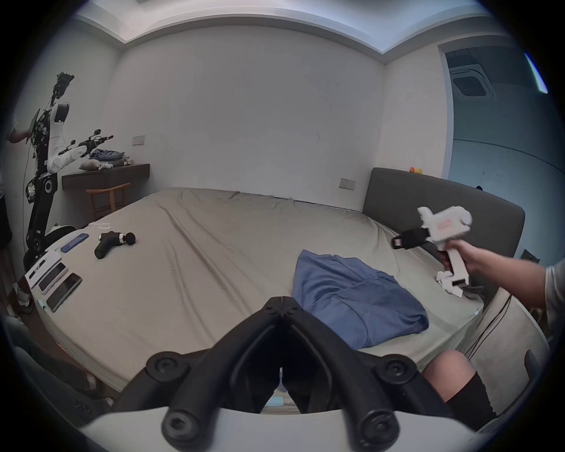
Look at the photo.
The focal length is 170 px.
Input: How far back from the lens is the spot at pixel (335, 340)?
[A] 0.021 meters [B] 0.036 meters [C] 0.013 meters [D] 0.061 meters
Output: D
Input: Which one's further back, the spot at pixel (195, 106) or the spot at pixel (342, 283)?
[A] the spot at pixel (342, 283) [B] the spot at pixel (195, 106)
Output: B
Input: What's the z-distance of the spot at pixel (178, 194) from the camera?
[A] 2.343 meters [B] 1.165 meters
Output: B
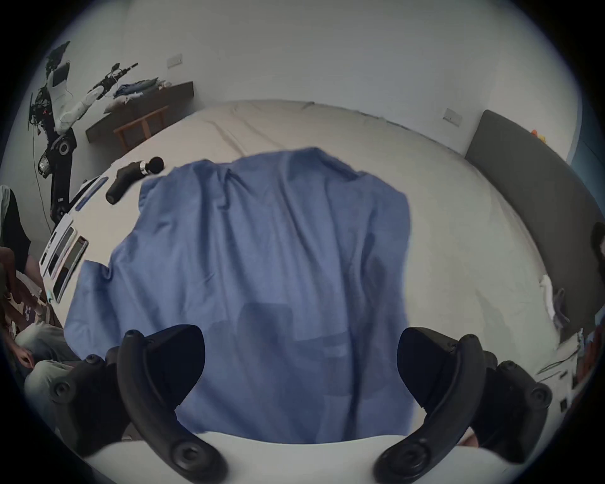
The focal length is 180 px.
Input: How far back from the lens is the spot at pixel (196, 280)?
[A] 0.622 meters [B] 0.419 meters [C] 0.282 meters [D] 0.190 meters
Output: D
Input: Which one's further back, the spot at pixel (272, 357) or the spot at pixel (167, 230)?
[A] the spot at pixel (167, 230) [B] the spot at pixel (272, 357)
Output: A
Input: What's the z-distance of the spot at pixel (178, 322) from the camera?
[A] 0.157 meters [B] 0.323 meters
Output: A
